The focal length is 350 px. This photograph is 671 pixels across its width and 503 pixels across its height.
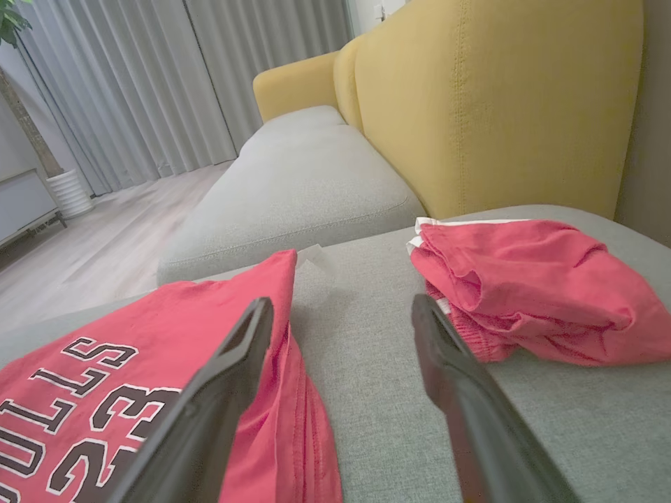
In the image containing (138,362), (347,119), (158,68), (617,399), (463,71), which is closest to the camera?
(617,399)

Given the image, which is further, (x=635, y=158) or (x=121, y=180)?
(x=121, y=180)

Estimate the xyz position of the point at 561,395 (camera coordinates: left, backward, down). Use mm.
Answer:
(-139, -202, 88)

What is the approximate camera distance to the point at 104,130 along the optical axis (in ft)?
11.599

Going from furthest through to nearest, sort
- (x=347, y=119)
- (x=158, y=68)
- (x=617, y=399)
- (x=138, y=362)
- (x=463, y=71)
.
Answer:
(x=158, y=68)
(x=347, y=119)
(x=463, y=71)
(x=138, y=362)
(x=617, y=399)

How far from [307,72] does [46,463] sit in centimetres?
280.8

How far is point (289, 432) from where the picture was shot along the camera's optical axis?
0.192m

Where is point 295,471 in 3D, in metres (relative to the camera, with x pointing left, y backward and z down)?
(0.022, -0.176, 0.119)

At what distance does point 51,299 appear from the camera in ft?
4.980

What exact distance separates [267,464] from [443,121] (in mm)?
539

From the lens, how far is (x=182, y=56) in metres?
3.320

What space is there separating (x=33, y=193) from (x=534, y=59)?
324.2 centimetres

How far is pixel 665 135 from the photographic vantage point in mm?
503

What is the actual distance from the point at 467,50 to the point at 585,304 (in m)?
0.429

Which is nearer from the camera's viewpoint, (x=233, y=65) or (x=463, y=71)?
(x=463, y=71)

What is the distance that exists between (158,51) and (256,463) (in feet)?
13.116

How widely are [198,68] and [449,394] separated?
3.961 meters

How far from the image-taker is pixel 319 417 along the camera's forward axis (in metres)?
0.211

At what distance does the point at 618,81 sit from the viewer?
0.502 m

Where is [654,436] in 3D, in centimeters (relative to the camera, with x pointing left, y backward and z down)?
(-17.3, -17.1, 10.0)

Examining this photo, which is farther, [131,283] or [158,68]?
[158,68]

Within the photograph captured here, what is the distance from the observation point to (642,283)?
0.743 feet

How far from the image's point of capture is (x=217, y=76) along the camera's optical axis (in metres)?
3.414
